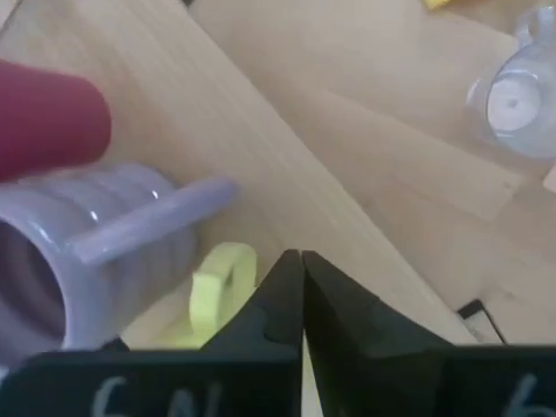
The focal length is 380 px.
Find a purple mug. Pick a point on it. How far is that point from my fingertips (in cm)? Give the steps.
Where the fingertips would meet: pixel (302, 273), depth ≈ 10.9 cm
Purple mug: pixel (58, 250), depth ≈ 13.9 cm
Ahead = object depth − fingertip depth = 13.9 − 10.9 = 3.0 cm
Right of the fingertips ≈ -8.7 cm
Down from the fingertips ≈ -0.3 cm
Total distance = √(ahead² + right² + down²) = √(3.0² + (-8.7)² + (-0.3)²) = 9.2 cm
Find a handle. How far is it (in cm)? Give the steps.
Position in the image: (190, 204)
Edges: (75, 256), (235, 184)
Apparent size = √((235 − 75)² + (256 − 184)²) = 175 px
Real size ≈ 6.9 cm
Distance = focal length × real size ÷ apparent size = 380 × 6.9 ÷ 175 = 15.0 cm
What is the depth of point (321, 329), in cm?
8.3
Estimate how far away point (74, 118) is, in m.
0.21
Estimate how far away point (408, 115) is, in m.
0.33
